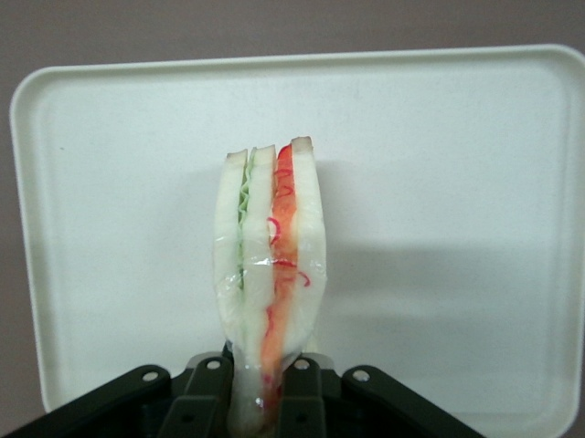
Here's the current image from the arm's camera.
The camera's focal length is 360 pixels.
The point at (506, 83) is 0.000 meters above the tabletop.
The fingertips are 0.087 meters off the tabletop.
